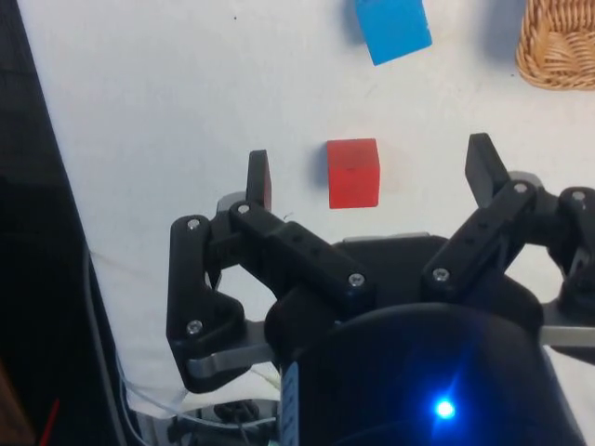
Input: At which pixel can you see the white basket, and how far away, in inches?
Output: I can't answer that: there isn't a white basket in the photo.
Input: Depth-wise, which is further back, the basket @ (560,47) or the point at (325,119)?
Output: the point at (325,119)
